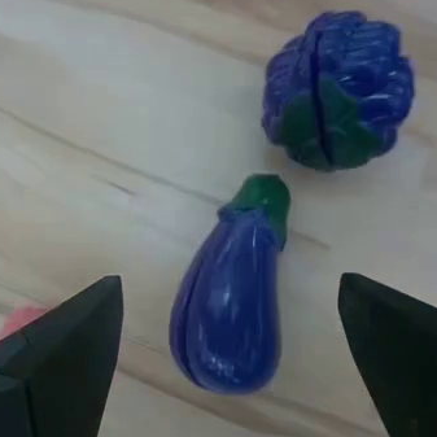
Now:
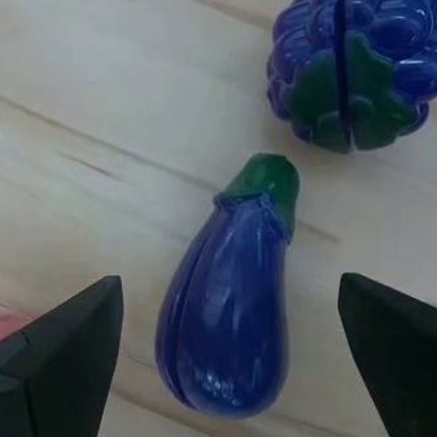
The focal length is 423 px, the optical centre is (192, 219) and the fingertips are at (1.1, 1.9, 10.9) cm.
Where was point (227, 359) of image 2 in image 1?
[228, 346]
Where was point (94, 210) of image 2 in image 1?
[118, 223]
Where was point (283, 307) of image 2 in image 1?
[275, 304]
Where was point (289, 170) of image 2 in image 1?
[281, 187]
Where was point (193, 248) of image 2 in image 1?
[200, 254]
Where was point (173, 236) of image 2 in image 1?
[185, 244]
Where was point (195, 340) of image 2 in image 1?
[200, 330]
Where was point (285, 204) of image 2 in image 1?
[278, 216]
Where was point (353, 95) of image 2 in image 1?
[329, 125]
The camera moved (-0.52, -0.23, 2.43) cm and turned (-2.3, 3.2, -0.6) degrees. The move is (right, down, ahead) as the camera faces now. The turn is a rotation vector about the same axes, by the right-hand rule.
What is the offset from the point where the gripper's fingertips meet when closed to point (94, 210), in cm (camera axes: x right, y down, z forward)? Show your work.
In image 1: (118, 223)
Lens distortion: small
With the camera's turn undone = (118, 223) rotated by (2.3, -3.2, 0.6) degrees = (93, 205)
Disparity in y = 205 - 210 = -5 px, too small to triangulate
Depth by eye ≈ 13.8 cm
Right of the camera = (x - centre x) · depth / focal length = (94 - 192) · 13.8 / 423 = -3.2 cm
Down from the camera = (y - centre y) · depth / focal length = (210 - 219) · 13.8 / 423 = -0.3 cm
From the fingertips = (right, down, depth) - fingertips = (-3.2, -0.3, 13.8) - (1.1, 1.9, 10.9) = (-4.3, -2.2, 2.9) cm
Between the fingers? no
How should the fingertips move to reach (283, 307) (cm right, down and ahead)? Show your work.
In image 1: (275, 304)
Lens distortion: small
With the camera's turn undone = (275, 304) rotated by (2.3, -3.2, 0.6) degrees = (249, 286)
Disparity in x = 249 - 283 = -34 px
Pixels from centre = 249 - 192 = 57 px
Depth = (focal length · move right - pixels from centre · move ahead) / disparity = (423 · (-0.52) - 57 · 2.43) / (-34) = (-219.96 - 138.51) / (-34) = -358.47 / (-34) = 10.5 cm
Right of the camera = (x - centre x) · depth / focal length = (283 - 192) · 10.5 / 423 = 2.3 cm
Down from the camera = (y - centre y) · depth / focal length = (307 - 219) · 10.5 / 423 = 2.2 cm
From the fingertips = (right, down, depth) - fingertips = (2.3, 2.2, 10.5) - (1.1, 1.9, 10.9) = (1.2, 0.3, -0.4) cm
Between the fingers? yes
